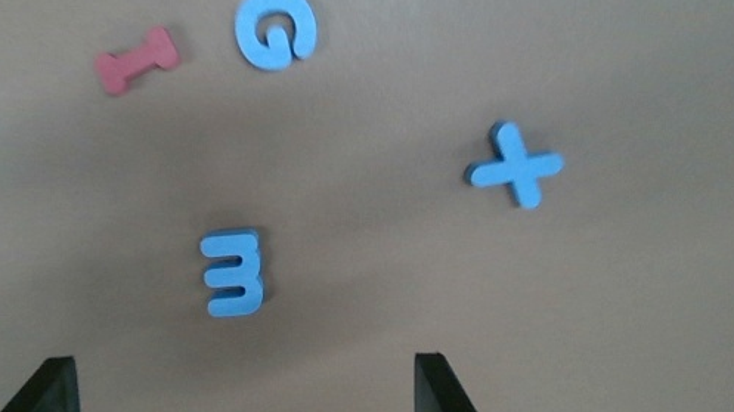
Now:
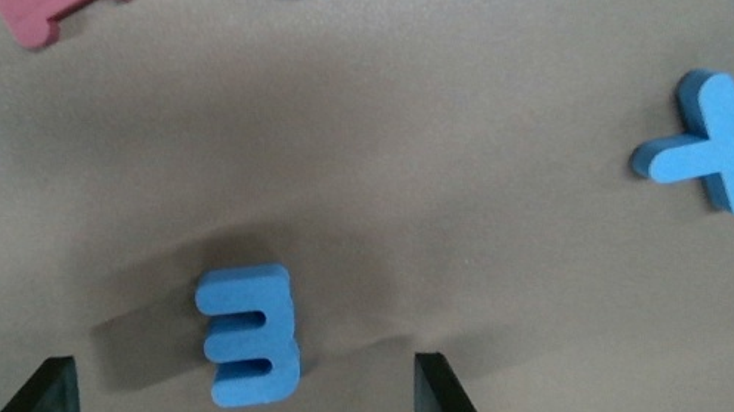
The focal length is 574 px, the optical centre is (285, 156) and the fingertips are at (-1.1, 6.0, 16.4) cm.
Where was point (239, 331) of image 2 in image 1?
[226, 268]
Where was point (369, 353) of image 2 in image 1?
[306, 287]
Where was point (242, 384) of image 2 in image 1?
[227, 302]
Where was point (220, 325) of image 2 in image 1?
[214, 263]
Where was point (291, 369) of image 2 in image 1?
[257, 294]
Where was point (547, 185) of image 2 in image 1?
[414, 186]
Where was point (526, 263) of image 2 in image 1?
[403, 233]
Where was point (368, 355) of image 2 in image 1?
[305, 288]
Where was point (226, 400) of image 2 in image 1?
[216, 312]
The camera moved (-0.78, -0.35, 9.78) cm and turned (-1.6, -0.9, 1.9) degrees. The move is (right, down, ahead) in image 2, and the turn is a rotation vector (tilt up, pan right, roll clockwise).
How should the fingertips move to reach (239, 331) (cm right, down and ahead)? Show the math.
Match in image 1: (226, 268)
Lens distortion: small
Corrected for the turn = (226, 268) rotated by (1.6, 0.9, -1.9) degrees = (239, 253)
Disparity in y = 253 − 331 = -78 px
Pixels from centre = 253 − 156 = 97 px
Depth = (focal length × move down − pixels from centre × move ahead) / disparity = (574 × (-0.35) − 97 × 9.78) / (-78) = (-200.9 − 948.66) / (-78) = -1149.56 / (-78) = 14.7 cm
Right of the camera = (x − centre x) × depth / focal length = (239 − 285) × 14.7 / 574 = -1.2 cm
Down from the camera = (y − centre y) × depth / focal length = (331 − 156) × 14.7 / 574 = 4.5 cm
From the fingertips = (right, down, depth) − fingertips = (-1.2, 4.5, 14.7) − (-1.1, 6.0, 16.4) = (-0.1, -1.5, -1.7) cm
Between the fingers? maybe
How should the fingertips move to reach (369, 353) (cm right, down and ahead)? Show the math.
Match in image 1: (306, 287)
Lens distortion: small
Corrected for the turn = (306, 287) rotated by (1.6, 0.9, -1.9) degrees = (319, 269)
Disparity in y = 269 − 353 = -84 px
Pixels from centre = 269 − 156 = 113 px
Depth = (focal length × move down − pixels from centre × move ahead) / disparity = (574 × (-0.35) − 113 × 9.78) / (-84) = (-200.9 − 1105.14) / (-84) = -1306.04 / (-84) = 15.5 cm
Right of the camera = (x − centre x) × depth / focal length = (369 − 285) × 15.5 / 574 = 2.3 cm
Down from the camera = (y − centre y) × depth / focal length = (353 − 156) × 15.5 / 574 = 5.3 cm
From the fingertips = (right, down, depth) − fingertips = (2.3, 5.3, 15.5) − (-1.1, 6.0, 16.4) = (3.4, -0.7, -0.9) cm
Between the fingers? maybe
